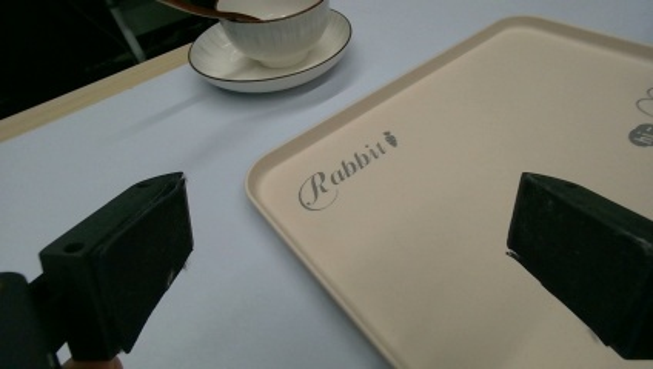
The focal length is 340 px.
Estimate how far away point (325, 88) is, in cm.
34.3
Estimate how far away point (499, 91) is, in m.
0.31
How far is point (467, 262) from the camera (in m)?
0.20
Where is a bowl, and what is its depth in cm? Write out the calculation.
Pixel: (274, 42)
Edges: (225, 33), (321, 33)
Size in the image = 321 − 225 = 96 px
Real size ≈ 9.2 cm
Depth = focal length × real size / size in the image = 340 × 9.2 / 96 = 32.6 cm
